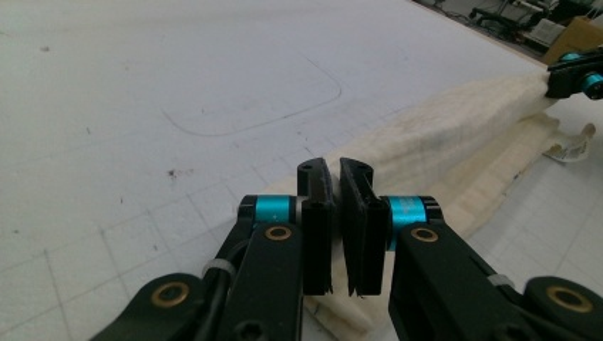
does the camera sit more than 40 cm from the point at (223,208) No.
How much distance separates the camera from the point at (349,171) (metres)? 0.095 m.
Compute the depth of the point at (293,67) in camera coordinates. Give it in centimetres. 27.4 cm.
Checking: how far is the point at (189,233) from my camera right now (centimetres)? 14.2 cm.
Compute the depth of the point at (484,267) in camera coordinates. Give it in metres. 0.062 m.
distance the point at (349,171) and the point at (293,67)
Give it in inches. 7.9 in.
